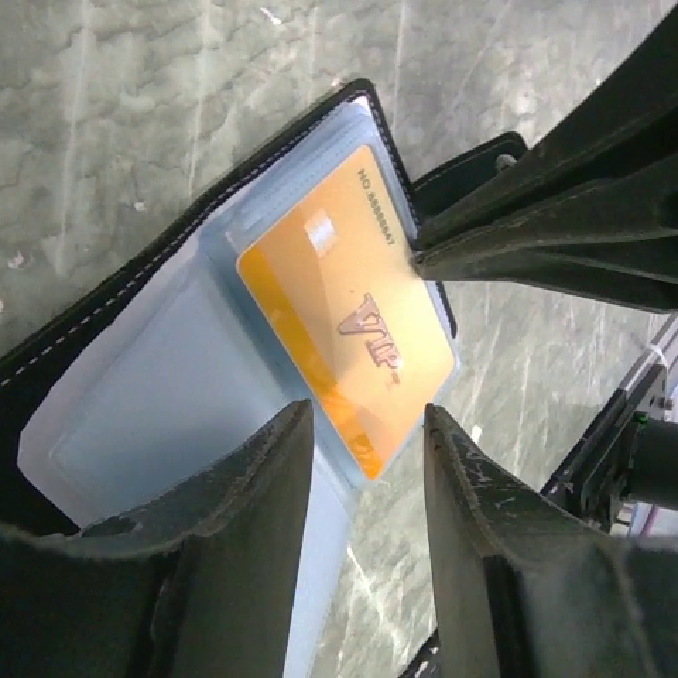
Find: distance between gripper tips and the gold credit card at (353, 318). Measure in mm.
33 mm

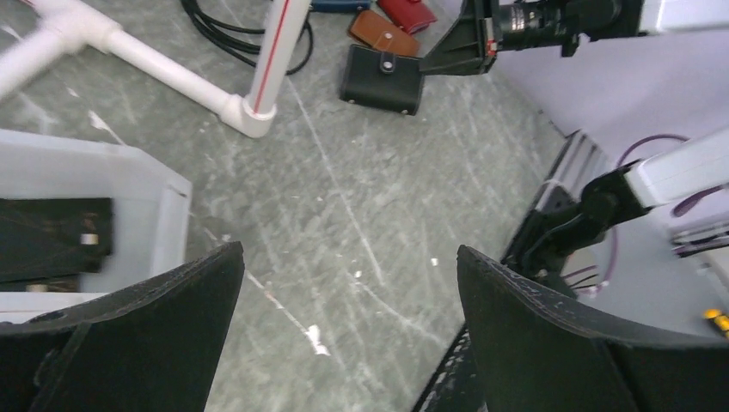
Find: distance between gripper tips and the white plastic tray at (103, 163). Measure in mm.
236 mm

